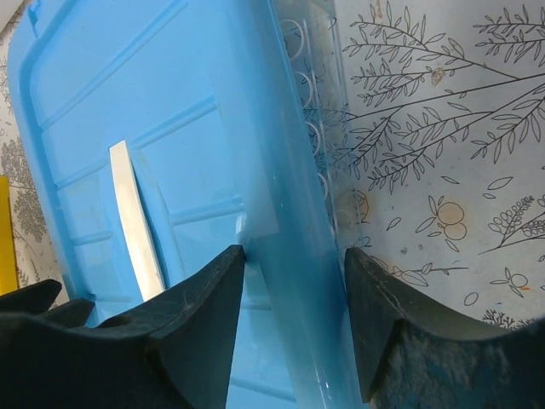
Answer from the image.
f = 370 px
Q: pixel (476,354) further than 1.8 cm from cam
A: Yep
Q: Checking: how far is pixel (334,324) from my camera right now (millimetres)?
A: 133 mm
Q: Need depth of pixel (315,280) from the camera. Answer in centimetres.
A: 13.1 cm
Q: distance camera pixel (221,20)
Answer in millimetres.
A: 128 mm
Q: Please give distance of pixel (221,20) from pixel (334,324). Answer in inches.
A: 4.5 in
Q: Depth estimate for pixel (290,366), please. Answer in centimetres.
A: 14.0 cm
